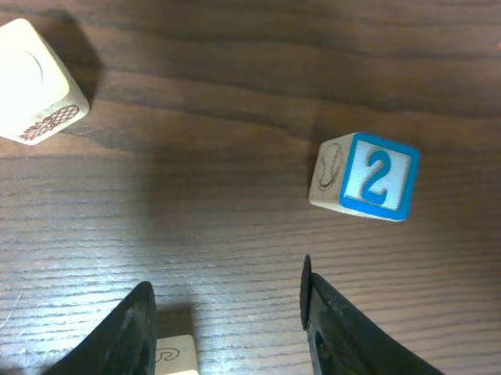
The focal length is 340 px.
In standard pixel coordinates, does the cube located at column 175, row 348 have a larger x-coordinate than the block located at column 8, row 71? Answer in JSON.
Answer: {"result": "yes"}
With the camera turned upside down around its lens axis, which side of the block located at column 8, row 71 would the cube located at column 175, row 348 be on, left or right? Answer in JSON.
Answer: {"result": "left"}
